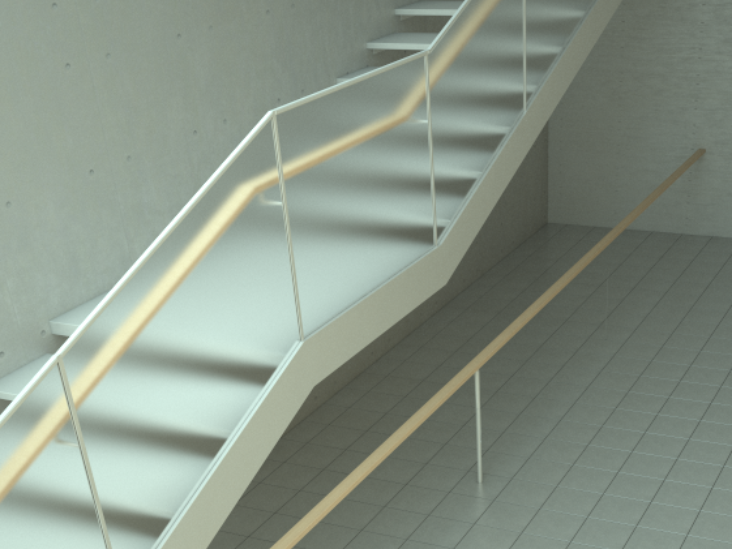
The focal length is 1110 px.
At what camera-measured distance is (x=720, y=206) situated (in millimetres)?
12036

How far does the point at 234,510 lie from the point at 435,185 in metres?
2.44

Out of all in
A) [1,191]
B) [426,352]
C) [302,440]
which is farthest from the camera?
[426,352]

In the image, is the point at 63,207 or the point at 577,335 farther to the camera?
the point at 577,335

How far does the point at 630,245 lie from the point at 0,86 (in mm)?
7564

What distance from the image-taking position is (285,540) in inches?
207

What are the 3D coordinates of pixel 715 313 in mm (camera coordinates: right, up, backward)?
(3102, -310, -10067)

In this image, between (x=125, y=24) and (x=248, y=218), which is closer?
(x=248, y=218)

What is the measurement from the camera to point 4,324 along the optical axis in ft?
19.6

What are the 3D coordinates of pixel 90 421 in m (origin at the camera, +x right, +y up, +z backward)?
(-1.02, -0.54, -4.22)

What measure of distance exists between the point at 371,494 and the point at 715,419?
266 cm

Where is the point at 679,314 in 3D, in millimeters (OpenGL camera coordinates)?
(2780, -325, -10096)

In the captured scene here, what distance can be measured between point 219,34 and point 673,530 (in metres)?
4.05

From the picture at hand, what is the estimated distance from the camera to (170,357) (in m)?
4.63

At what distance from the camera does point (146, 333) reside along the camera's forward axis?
4.50 metres

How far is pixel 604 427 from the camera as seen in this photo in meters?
8.09

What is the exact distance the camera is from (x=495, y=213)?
11.6 metres

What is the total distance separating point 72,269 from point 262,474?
6.94 feet

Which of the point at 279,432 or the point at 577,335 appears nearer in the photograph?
the point at 279,432

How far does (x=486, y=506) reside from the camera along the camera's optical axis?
7.12 meters

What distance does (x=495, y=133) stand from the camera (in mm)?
7411

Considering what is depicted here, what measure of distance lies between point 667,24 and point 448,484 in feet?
20.4

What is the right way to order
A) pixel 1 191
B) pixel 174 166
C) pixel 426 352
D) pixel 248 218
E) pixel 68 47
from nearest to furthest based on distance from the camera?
pixel 248 218
pixel 1 191
pixel 68 47
pixel 174 166
pixel 426 352
